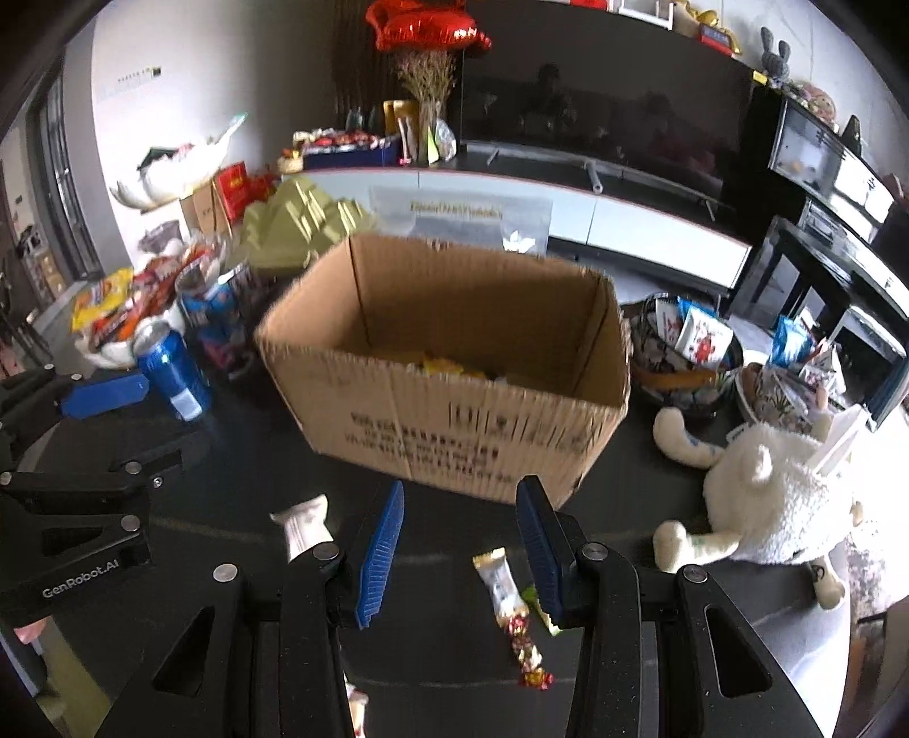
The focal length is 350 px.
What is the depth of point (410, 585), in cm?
24.4
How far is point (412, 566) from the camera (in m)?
0.254
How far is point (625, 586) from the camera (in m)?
0.062
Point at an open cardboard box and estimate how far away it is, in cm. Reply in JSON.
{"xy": [455, 420], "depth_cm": 20.6}
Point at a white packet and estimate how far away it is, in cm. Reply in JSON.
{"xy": [304, 525], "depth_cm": 24.6}
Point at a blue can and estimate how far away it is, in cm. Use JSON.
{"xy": [170, 369], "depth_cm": 27.6}
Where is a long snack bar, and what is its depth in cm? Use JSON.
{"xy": [512, 613], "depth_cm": 22.3}
